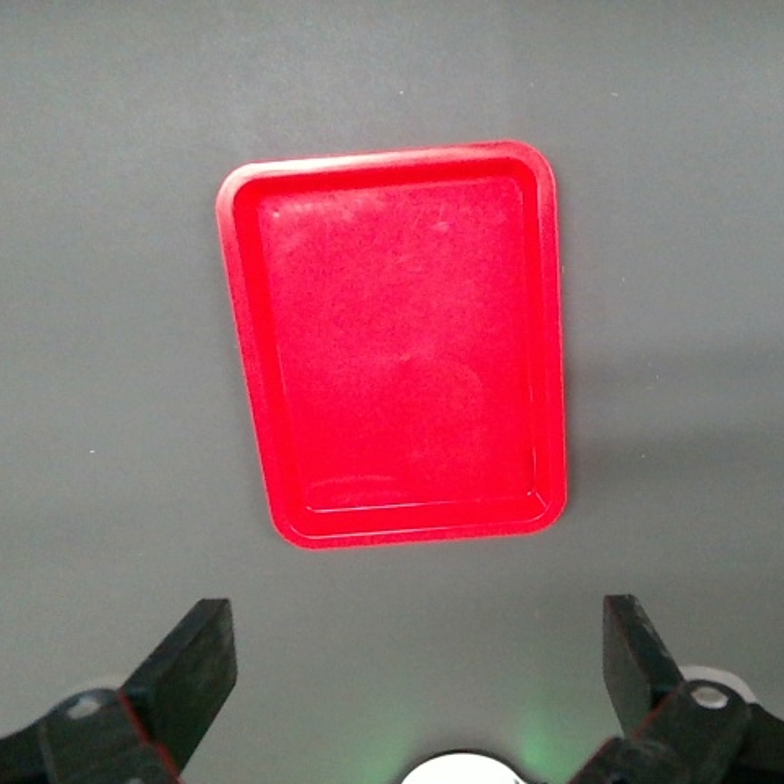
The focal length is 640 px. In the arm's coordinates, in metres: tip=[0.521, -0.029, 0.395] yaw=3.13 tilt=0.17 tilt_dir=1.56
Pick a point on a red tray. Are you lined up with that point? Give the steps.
Red tray: pixel (396, 298)
Where the gripper would land: (448, 354)
Error right in the image ≈ -0.044 m
Error up in the image ≈ 0.049 m
Image right, in the arm's axes = (cos(yaw), sin(yaw)) = (cos(3.13), sin(3.13)) = (-1.000, 0.012)
Image up, in the arm's axes = (-sin(yaw), cos(yaw)) = (-0.012, -1.000)
Move = error right · image right + error up · image up = -0.044 · (-1.000, 0.012) + 0.049 · (-0.012, -1.000) = (0.043, -0.050) m
Target = tip + move = (0.521, -0.029) + (0.043, -0.050) = (0.564, -0.079) m
Length of the move = √(0.043² + (-0.050)²) = 0.066 m
Lined up (within 0.02 m)? 0.066 ≥ 0.02, so no
